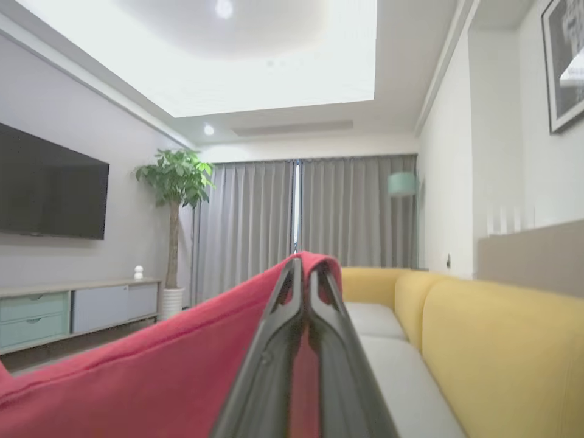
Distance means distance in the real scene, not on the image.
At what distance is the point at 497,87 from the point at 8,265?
3.340 m

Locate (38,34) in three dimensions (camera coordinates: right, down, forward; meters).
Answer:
(-1.881, -1.368, 2.296)

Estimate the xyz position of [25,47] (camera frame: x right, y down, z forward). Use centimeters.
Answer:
(-191.9, -123.9, 221.8)

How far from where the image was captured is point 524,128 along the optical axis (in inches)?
64.57

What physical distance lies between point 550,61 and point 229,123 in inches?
123.47

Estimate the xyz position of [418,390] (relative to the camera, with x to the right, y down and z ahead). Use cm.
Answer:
(38.8, 52.6, 86.0)

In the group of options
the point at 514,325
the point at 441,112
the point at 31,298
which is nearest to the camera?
the point at 514,325

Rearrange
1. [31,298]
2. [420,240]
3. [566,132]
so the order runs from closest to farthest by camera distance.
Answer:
1. [566,132]
2. [31,298]
3. [420,240]

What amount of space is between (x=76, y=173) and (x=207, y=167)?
135.0 cm

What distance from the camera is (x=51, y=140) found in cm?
240.9

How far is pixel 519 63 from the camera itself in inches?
66.75

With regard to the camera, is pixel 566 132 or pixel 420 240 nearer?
pixel 566 132

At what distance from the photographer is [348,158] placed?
12.550 ft

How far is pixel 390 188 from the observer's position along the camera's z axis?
3.146 metres

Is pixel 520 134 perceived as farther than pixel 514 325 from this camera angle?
Yes

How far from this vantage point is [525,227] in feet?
4.972

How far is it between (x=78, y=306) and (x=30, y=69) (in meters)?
1.791

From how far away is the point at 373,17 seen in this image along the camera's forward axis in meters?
2.182

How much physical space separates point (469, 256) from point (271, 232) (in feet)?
8.622

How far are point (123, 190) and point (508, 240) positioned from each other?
3.210 metres

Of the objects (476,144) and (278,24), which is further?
(278,24)

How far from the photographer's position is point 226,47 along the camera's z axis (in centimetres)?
260.3

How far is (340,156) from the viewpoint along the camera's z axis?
3.804 metres
